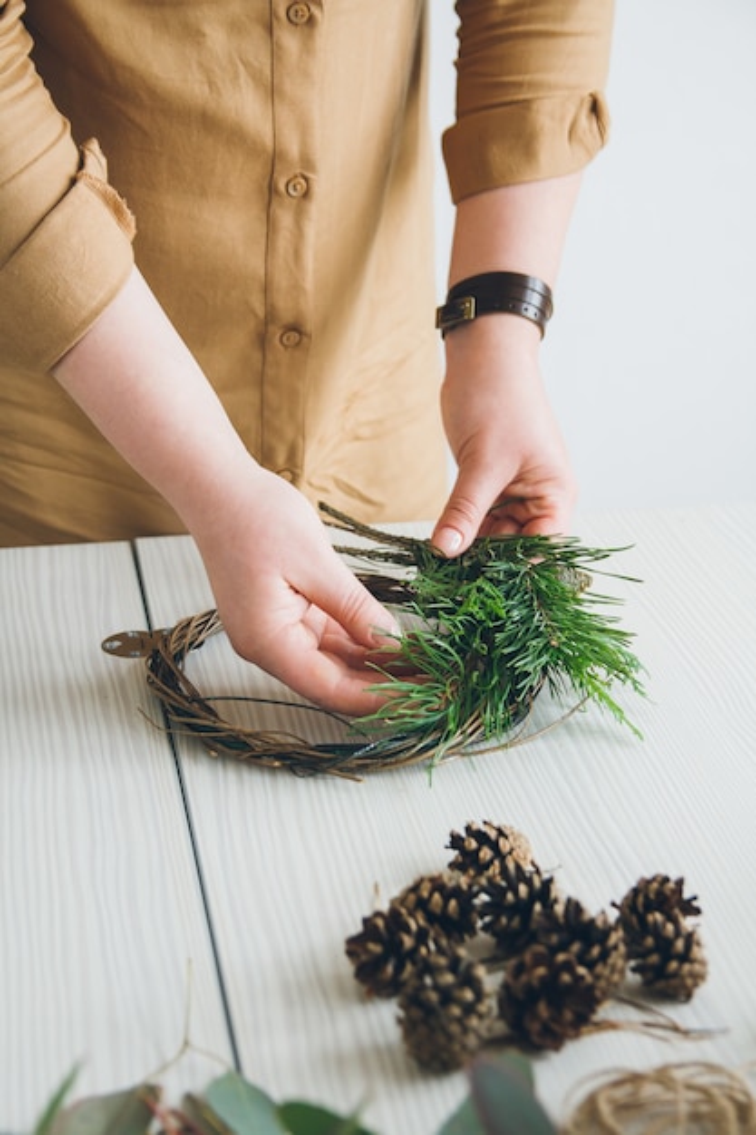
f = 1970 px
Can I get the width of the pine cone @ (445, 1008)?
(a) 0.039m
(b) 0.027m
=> (a)
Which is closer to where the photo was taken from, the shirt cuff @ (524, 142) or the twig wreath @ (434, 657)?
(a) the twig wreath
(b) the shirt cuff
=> (a)
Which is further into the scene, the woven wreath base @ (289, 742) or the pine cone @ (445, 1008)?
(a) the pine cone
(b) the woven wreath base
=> (b)
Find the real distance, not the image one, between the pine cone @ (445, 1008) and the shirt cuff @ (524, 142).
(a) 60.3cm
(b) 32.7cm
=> (a)
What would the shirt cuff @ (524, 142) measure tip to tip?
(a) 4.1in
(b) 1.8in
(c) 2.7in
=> (a)
